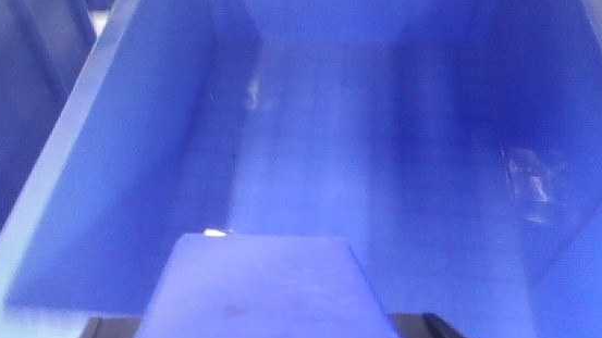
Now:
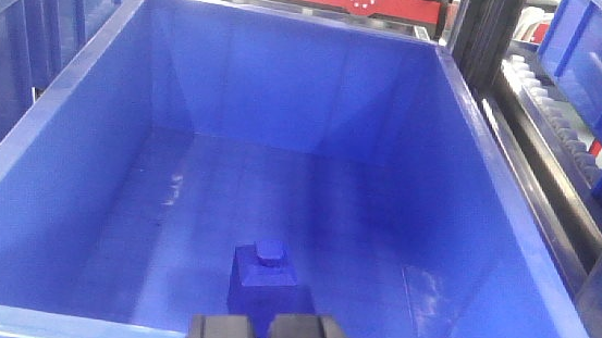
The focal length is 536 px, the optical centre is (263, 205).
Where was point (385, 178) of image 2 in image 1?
[486, 61]
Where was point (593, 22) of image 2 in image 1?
out of view
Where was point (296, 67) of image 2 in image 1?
out of view
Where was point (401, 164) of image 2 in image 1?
[503, 44]
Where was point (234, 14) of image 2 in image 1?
out of view
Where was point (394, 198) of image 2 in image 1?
[497, 86]
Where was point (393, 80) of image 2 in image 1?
out of view
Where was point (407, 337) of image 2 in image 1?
[513, 256]
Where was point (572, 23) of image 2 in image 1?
out of view
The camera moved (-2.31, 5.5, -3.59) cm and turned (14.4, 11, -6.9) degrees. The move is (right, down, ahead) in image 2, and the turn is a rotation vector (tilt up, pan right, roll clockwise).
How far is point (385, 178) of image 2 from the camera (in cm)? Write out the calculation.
Match in image 1: (486, 61)
Lens distortion: small
Without the rotation = (486, 61) rotated by (-14.4, -11, 6.9) degrees = (375, 223)
Shift in y = 223 - 178 = 45 px
Pixels from centre = 223 - 205 = 18 px
Depth = (focal length × move down - pixels from centre × move ahead) / shift = (536 × 5.5 - 18 × (-3.59)) / 45 = (2948 - (-64.62)) / 45 = 3012.62 / 45 = 66.9 cm
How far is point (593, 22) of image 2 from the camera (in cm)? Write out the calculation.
Match in image 1: out of view, so can't triangulate
Estimated depth ≈ 94.5 cm
